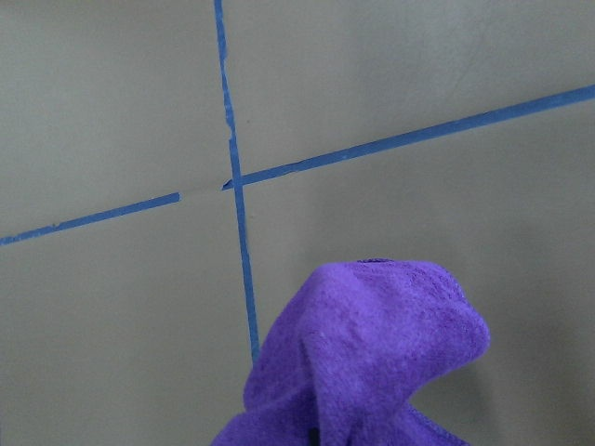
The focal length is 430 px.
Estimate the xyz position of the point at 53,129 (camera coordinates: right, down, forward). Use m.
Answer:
(-0.312, -0.117, 0.545)

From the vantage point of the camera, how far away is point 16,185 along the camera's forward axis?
0.567 meters

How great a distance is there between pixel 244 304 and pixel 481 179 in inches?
9.50

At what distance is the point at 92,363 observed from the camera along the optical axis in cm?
49.3

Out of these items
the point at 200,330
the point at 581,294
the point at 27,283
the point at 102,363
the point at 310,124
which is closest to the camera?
the point at 581,294

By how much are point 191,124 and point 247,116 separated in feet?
0.223

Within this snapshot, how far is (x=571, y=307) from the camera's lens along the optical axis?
311 mm

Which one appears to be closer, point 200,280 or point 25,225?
point 200,280

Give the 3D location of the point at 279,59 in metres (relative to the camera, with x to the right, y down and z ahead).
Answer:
(-0.019, -0.160, 0.423)

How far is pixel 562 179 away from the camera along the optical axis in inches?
12.59

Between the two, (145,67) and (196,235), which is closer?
(196,235)

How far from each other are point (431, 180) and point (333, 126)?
0.102m

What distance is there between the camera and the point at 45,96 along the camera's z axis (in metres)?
0.556

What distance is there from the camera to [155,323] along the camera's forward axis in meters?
0.460

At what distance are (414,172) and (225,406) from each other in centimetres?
28.5

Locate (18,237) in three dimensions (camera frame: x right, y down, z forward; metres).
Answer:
(-0.366, 0.021, 0.559)

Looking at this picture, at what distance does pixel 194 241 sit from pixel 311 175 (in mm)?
144

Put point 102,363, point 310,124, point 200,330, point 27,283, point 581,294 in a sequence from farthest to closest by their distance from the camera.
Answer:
point 27,283, point 102,363, point 200,330, point 310,124, point 581,294

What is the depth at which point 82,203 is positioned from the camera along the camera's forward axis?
51.6cm

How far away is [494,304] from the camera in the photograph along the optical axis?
1.089 feet

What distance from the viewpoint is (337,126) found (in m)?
0.394

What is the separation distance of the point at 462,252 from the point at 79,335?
43.4 cm

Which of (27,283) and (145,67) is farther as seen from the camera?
(27,283)
